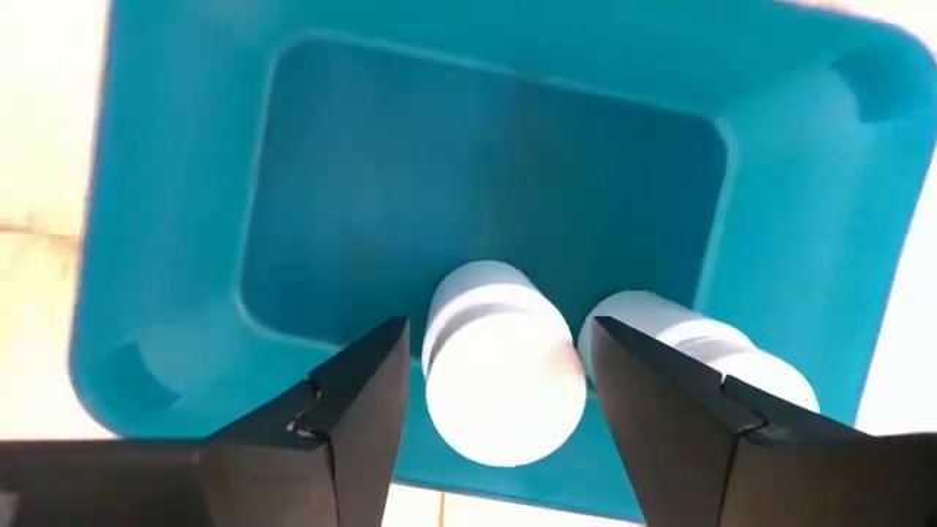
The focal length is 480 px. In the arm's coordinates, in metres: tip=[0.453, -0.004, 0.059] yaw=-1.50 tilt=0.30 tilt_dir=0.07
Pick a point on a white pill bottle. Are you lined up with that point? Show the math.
White pill bottle: pixel (498, 366)
Going straight down, the gripper lands at: (510, 343)
Gap right in the image ≈ -0.003 m
Gap up in the image ≈ -0.003 m
Image right, in the arm's axes = (cos(yaw), sin(yaw)) = (cos(-1.50), sin(-1.50)) = (0.071, -0.997)
Image up, in the arm's axes = (-sin(yaw), cos(yaw)) = (0.997, 0.071)
Move = gap right × image right + gap up × image up = -0.003 × (0.071, -0.997) + (-0.003) × (0.997, 0.071) = (-0.003, 0.003) m
New position = tip + move = (0.453, -0.004) + (-0.003, 0.003) = (0.450, -0.001) m
Length of the move = √((-0.003)² + 0.003²) = 0.004 m
Lined up (within 0.02 m)? 0.004 < 0.02, so yes
